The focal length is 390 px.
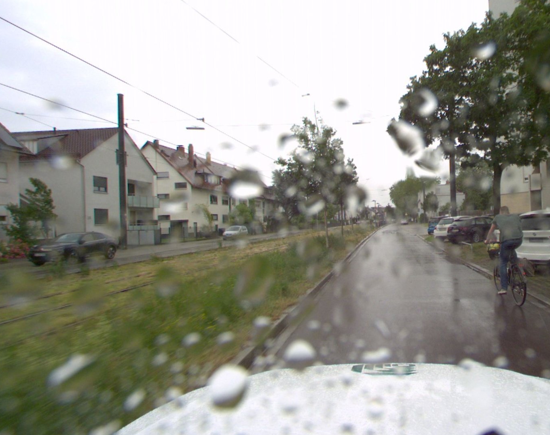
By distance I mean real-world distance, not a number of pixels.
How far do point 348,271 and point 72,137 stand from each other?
123 feet

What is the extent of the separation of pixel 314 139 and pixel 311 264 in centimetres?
814

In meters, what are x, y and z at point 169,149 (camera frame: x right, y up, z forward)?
(-13.31, 9.16, 59.21)

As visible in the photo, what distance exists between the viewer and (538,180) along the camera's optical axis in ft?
89.0

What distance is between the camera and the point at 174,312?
6194 mm

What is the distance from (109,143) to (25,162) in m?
6.07

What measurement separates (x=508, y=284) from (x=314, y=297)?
3.58 metres

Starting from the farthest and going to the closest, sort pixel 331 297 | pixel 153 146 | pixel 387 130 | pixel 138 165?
pixel 153 146, pixel 138 165, pixel 387 130, pixel 331 297

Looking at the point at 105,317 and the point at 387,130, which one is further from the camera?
the point at 387,130

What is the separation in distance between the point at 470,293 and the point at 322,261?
17.8 feet

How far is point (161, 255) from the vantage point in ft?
67.3

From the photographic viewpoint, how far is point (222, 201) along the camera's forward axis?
6236cm

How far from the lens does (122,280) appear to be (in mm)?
13701

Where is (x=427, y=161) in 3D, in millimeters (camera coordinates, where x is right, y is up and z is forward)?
(8063, 2950, 19472)

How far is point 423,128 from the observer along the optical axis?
42.9 feet

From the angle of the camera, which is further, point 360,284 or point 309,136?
point 309,136

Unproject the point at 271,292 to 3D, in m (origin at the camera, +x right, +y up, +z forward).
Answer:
(0.01, -1.37, 7.59)

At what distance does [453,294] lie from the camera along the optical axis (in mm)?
6947

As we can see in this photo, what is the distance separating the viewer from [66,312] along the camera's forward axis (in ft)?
28.1

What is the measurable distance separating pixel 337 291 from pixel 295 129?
11182 millimetres

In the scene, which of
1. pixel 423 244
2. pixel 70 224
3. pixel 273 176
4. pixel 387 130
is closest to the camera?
pixel 387 130

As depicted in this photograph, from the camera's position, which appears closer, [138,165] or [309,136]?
[309,136]

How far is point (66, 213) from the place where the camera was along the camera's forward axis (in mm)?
37704
